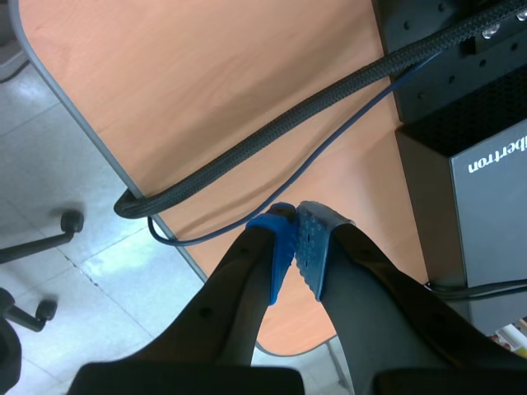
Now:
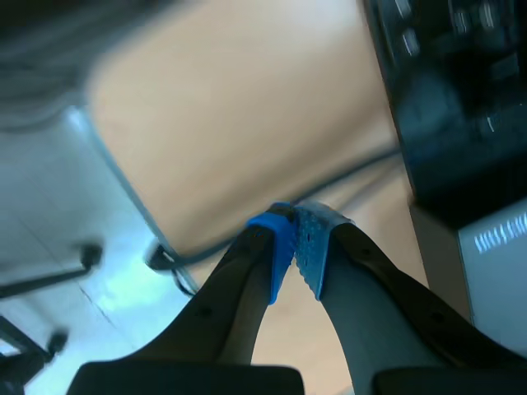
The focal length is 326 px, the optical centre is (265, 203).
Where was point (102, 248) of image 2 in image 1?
[83, 214]
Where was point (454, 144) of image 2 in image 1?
[446, 61]
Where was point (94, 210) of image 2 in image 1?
[69, 174]
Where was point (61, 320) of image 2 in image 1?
[47, 288]
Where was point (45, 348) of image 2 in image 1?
[35, 316]
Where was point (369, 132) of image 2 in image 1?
[352, 48]
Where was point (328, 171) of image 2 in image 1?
[308, 96]
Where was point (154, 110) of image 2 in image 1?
[100, 24]
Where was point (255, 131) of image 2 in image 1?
[223, 49]
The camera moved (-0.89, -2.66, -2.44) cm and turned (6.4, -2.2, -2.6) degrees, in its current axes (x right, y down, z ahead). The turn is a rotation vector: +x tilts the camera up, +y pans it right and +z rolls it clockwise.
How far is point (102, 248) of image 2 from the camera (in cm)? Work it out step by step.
In image 1: (83, 214)
Lens distortion: small
Without the rotation = (83, 214) rotated by (-6.4, 2.2, 2.6) degrees = (96, 242)
Shift in x = 96 - 102 = -6 px, too small to triangulate
Depth ≈ 105.3 cm
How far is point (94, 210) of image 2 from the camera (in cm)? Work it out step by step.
In image 1: (69, 174)
Lens distortion: small
Without the rotation = (69, 174) rotated by (-6.4, 2.2, 2.6) degrees = (87, 202)
Shift in y = 202 - 210 = -8 px, too small to triangulate
Depth ≈ 100.6 cm
